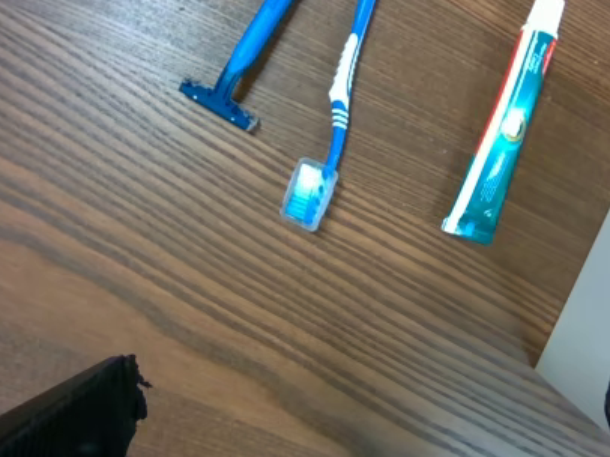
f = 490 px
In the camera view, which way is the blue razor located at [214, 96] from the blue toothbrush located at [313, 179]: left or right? left
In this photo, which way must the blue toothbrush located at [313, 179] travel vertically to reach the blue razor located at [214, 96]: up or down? up
